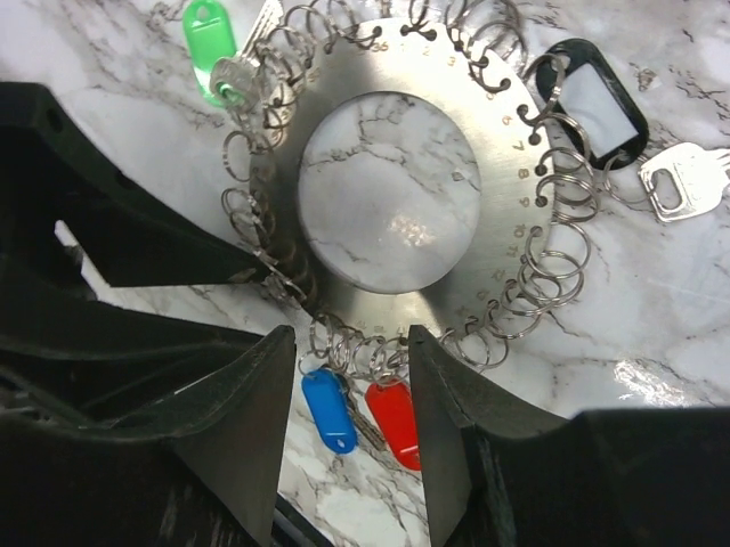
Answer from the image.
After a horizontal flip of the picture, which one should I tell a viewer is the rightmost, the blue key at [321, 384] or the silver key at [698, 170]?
The blue key

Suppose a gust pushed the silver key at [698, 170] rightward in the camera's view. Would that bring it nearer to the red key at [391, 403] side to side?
No

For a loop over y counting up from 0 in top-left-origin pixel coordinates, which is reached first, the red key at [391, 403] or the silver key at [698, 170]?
The silver key

